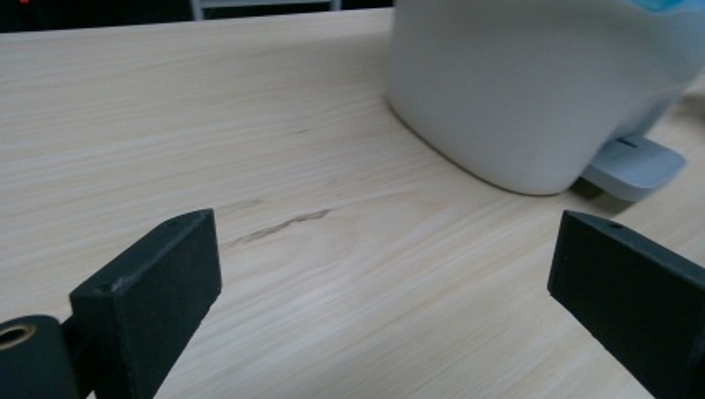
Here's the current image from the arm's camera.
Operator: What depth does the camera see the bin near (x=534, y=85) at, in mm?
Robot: 186
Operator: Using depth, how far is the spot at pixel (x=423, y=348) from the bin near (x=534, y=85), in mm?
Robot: 142
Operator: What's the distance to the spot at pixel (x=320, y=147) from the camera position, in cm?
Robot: 25.4
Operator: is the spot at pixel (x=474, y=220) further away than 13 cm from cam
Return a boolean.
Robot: True
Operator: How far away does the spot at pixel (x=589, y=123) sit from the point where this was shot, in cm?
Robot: 19.5
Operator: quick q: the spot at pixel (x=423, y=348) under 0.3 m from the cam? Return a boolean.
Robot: True
